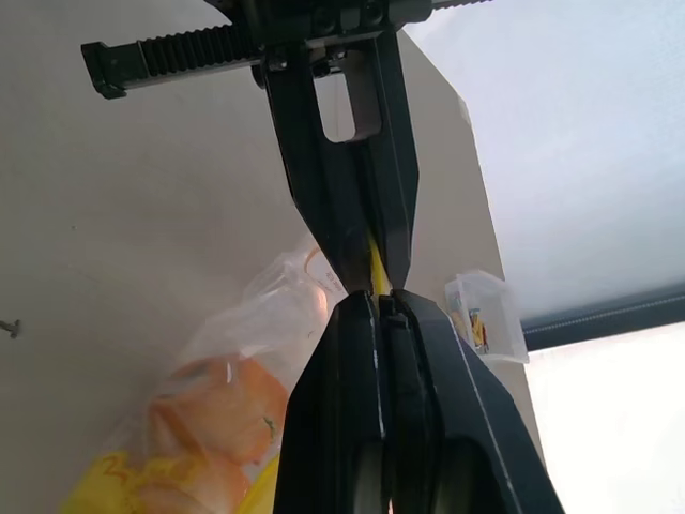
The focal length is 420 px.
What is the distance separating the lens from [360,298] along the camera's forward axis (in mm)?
87

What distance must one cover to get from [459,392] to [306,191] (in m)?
0.064

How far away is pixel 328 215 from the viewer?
0.356 ft

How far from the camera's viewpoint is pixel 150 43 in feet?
0.354

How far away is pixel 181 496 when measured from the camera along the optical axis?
149 millimetres

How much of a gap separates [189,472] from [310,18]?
0.508ft

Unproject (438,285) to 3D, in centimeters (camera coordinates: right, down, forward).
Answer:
(11.6, 3.1, 48.6)

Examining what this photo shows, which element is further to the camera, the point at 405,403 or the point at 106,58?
the point at 106,58

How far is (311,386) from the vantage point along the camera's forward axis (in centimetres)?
6.8

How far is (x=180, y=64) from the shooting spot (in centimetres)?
10.8

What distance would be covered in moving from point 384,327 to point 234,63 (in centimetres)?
8.1

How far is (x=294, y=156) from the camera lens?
0.110 meters

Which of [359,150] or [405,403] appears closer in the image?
[405,403]

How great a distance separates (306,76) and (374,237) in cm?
4.5

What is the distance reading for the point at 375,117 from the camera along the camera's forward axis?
11.2 centimetres

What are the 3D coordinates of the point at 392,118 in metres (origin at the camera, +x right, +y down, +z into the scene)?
(0.015, -0.037, 0.110)

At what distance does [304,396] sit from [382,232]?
0.055m

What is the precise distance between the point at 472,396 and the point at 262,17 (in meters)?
0.096

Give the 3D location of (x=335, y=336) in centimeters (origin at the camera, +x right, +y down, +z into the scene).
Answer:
(0.0, 1.4, 7.4)

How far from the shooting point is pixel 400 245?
11.4 centimetres
